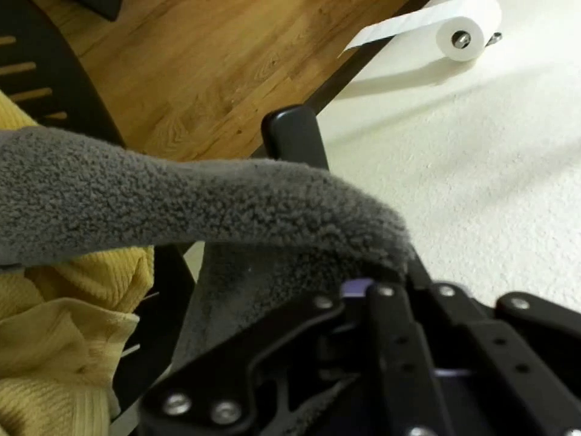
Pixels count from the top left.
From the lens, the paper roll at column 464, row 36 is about 39.9 inches away.
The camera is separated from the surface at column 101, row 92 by 39.3 inches.
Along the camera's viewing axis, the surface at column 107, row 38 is 39.5 inches out.
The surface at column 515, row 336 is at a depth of 3.8 inches.
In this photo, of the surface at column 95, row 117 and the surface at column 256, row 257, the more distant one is the surface at column 95, row 117.
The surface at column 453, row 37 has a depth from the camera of 40.5 inches.
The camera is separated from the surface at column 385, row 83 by 46.9 inches.
